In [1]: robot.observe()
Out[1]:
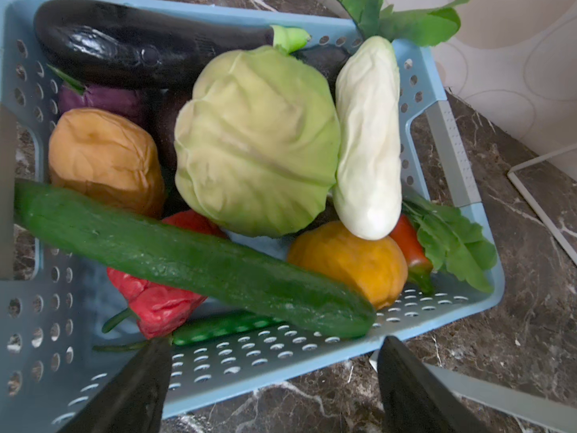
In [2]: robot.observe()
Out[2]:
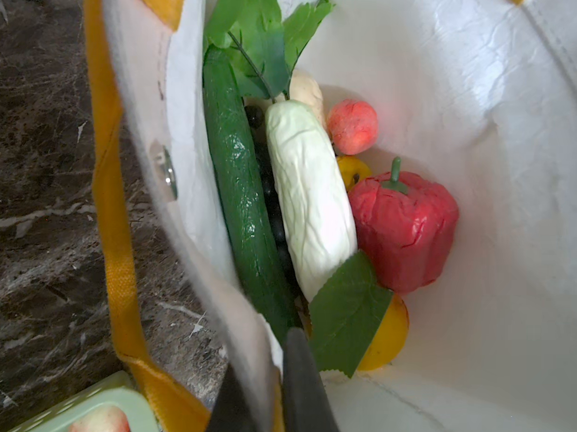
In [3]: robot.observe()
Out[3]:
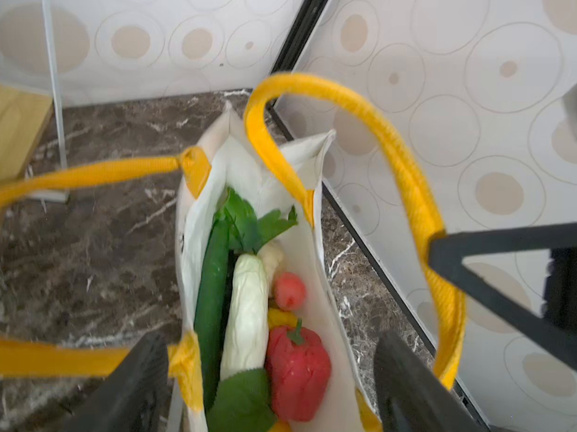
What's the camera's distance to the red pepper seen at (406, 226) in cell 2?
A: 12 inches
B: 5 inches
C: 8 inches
C: 8 inches
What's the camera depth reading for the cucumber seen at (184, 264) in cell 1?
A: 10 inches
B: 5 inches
B: 5 inches
